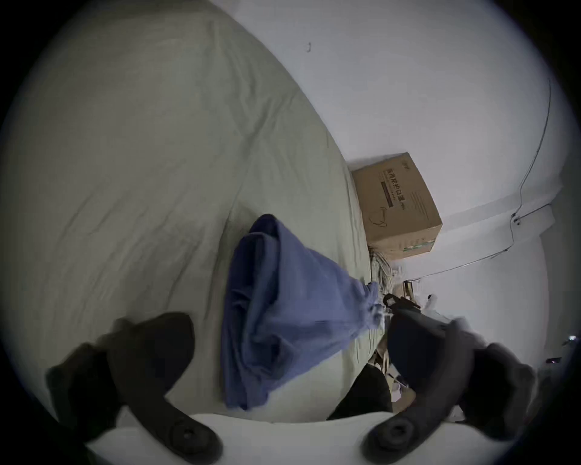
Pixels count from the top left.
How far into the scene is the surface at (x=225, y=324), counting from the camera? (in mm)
Roughly 114 mm.

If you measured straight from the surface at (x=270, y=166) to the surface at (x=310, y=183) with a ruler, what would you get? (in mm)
Straight line: 141 mm.

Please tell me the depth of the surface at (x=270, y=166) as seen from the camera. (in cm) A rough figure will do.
24 cm from the camera.

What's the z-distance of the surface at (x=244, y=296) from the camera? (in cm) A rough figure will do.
Roughly 13 cm from the viewpoint.

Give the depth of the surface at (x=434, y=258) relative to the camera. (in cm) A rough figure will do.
238 cm or so.

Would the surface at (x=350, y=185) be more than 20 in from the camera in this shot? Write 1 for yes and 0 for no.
1

